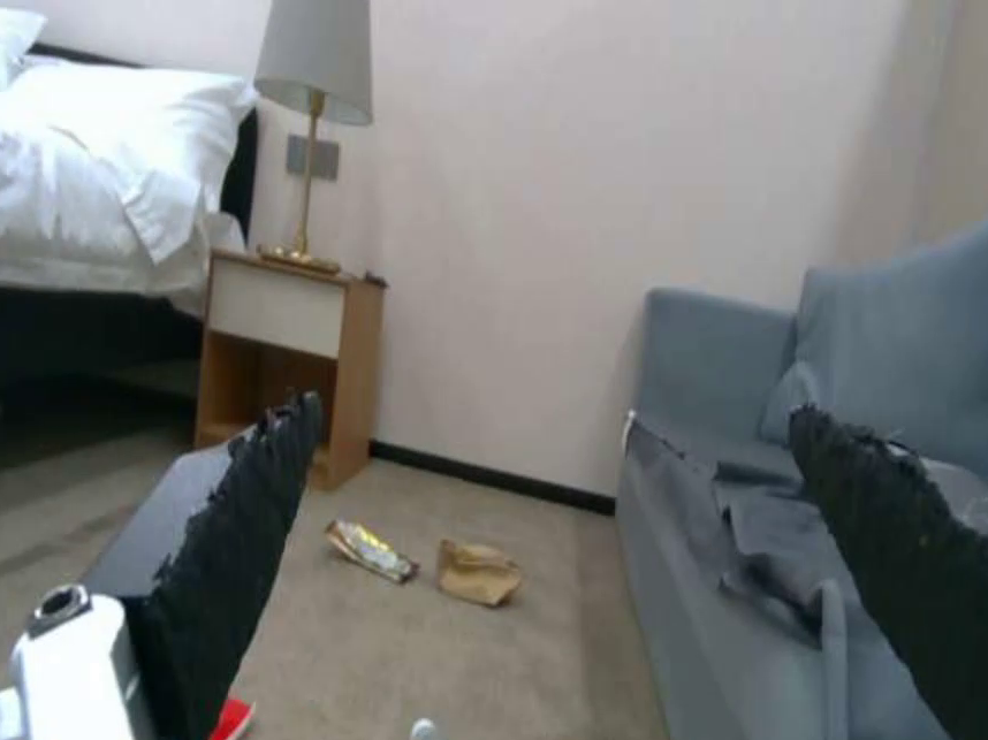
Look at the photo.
End to end, the brown paper bag spans about seven inches.
From where the picture was taken, the brown paper bag is about forty-six inches away.
